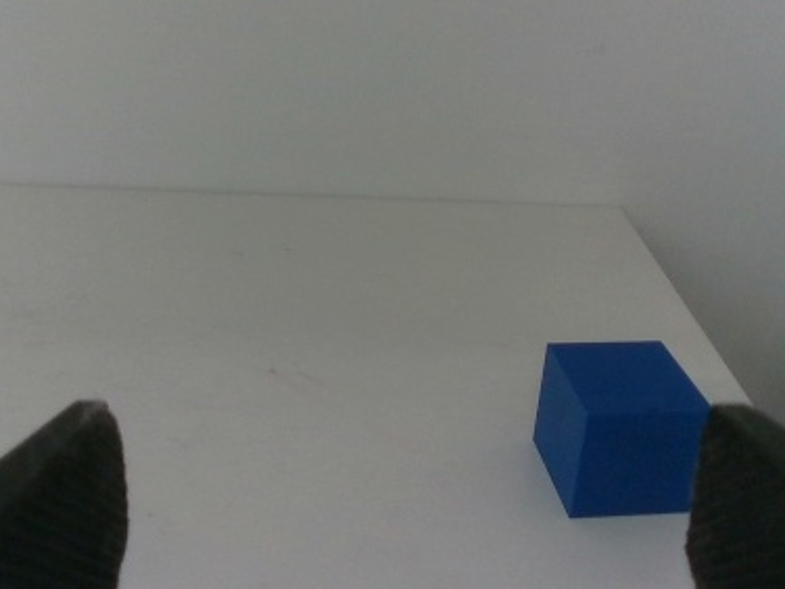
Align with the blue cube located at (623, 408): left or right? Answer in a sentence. The blue cube located at (623, 408) lies to the gripper's right.
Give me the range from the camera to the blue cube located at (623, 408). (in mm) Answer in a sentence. From where the picture was taken, the blue cube located at (623, 408) is about 358 mm away.
